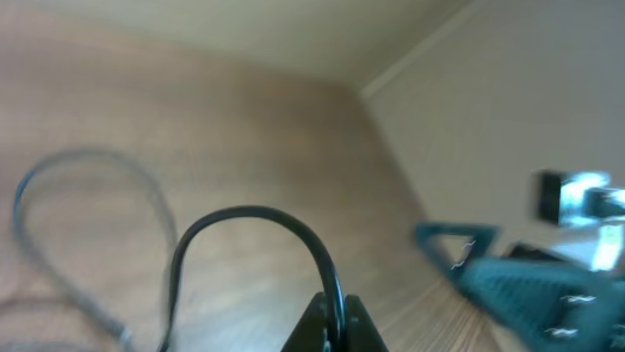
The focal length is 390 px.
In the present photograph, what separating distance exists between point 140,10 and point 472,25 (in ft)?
2.101

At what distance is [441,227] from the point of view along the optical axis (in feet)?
1.042

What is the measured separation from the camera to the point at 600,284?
203 millimetres

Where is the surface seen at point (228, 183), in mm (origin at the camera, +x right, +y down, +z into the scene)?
(-111, 9, 527)

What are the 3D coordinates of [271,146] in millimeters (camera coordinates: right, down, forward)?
(-65, -48, 633)

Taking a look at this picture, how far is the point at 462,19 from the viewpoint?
0.813 meters

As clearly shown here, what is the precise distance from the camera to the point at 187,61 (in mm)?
599

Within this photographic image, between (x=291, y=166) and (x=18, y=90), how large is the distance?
0.361m

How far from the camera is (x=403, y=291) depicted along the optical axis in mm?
679

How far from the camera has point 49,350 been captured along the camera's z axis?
0.307 metres

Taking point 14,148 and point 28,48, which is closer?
point 14,148

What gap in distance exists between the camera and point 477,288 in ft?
0.682

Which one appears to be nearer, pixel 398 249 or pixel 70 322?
pixel 70 322

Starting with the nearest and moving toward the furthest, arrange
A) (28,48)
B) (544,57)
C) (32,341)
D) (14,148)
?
1. (32,341)
2. (14,148)
3. (28,48)
4. (544,57)

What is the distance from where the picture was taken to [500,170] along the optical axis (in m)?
0.780

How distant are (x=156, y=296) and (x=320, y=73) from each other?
0.593 m

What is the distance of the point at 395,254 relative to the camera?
725 mm

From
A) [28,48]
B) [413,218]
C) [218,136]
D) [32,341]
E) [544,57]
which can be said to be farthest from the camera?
[413,218]

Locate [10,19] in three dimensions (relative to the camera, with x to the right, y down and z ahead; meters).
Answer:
(-0.321, -0.167, 0.433)

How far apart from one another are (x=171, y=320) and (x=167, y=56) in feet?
1.225

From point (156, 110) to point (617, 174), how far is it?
774 millimetres

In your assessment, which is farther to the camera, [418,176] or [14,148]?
[418,176]

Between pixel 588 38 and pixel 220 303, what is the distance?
2.536 ft
